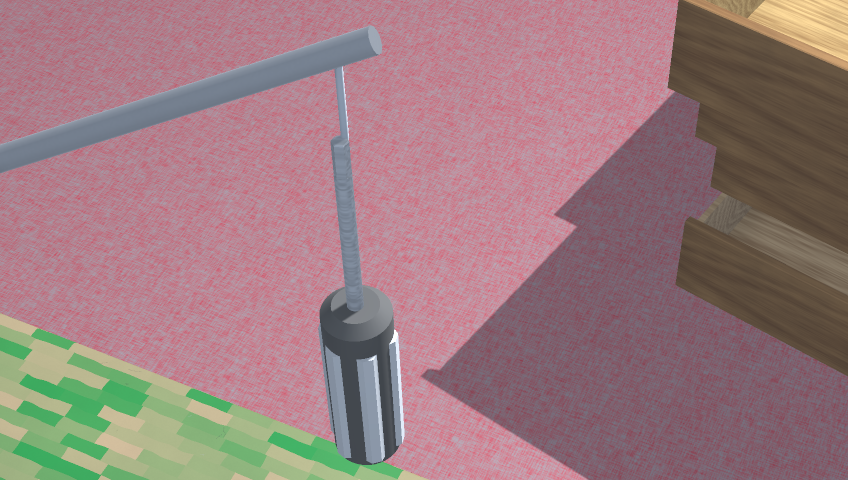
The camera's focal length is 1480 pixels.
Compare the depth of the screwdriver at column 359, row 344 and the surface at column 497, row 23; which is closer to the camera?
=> I'd say the screwdriver at column 359, row 344.
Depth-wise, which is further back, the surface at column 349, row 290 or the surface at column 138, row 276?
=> My answer is the surface at column 138, row 276.
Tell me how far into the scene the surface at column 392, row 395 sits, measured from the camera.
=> About 1.2 ft from the camera.
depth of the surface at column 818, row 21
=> I'd say 5.3 ft.
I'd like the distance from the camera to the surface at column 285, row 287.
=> Maybe 6.8 ft.
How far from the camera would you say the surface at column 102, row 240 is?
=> 7.1 ft from the camera.
